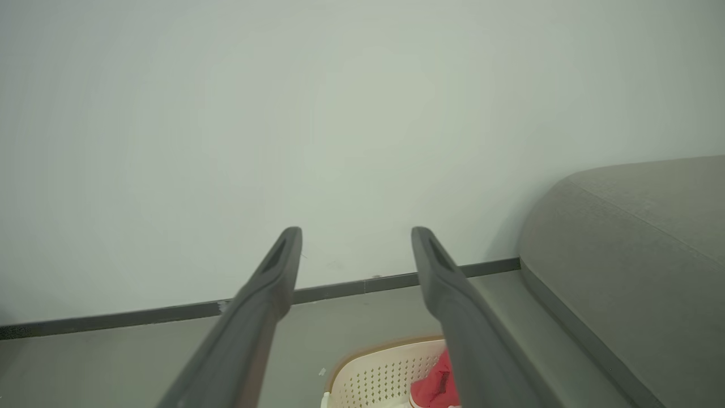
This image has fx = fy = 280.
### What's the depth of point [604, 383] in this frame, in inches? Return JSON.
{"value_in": 19}

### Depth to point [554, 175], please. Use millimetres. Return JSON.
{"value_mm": 627}

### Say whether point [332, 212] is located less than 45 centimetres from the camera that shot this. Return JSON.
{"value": false}

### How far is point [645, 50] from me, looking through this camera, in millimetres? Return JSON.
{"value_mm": 507}

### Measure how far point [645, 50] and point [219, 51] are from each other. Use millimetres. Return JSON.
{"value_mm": 780}

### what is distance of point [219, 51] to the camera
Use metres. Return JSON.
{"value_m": 0.41}

